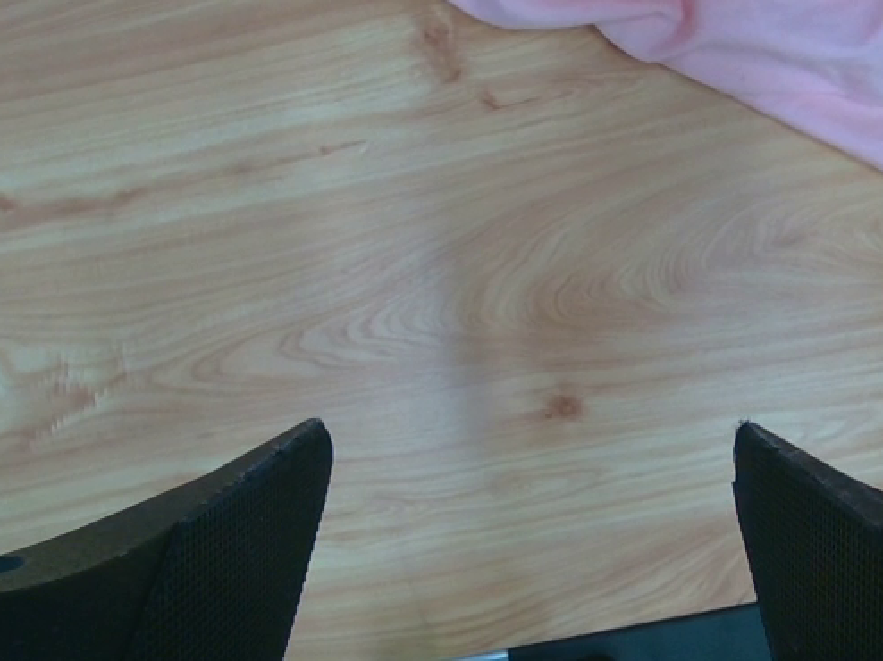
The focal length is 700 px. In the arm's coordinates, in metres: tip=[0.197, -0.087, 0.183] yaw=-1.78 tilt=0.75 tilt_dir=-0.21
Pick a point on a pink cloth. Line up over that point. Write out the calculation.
Pink cloth: pixel (839, 22)
Going straight down, the gripper lands at: (534, 351)
Error right in the picture ≈ 0.133 m
Error up in the picture ≈ 0.146 m
Picture right, in the arm's axes = (cos(yaw), sin(yaw)) = (cos(-1.78), sin(-1.78)) = (-0.208, -0.978)
Picture up, in the arm's axes = (-sin(yaw), cos(yaw)) = (0.978, -0.208)
Move = error right · picture right + error up · picture up = 0.133 · (-0.208, -0.978) + 0.146 · (0.978, -0.208) = (0.115, -0.160) m
Goal = tip + move = (0.197, -0.087) + (0.115, -0.160) = (0.312, -0.247) m
Length of the move = √(0.115² + (-0.160)²) = 0.197 m
Lined up before moving (within 0.02 m)? 0.197 ≥ 0.02, so no
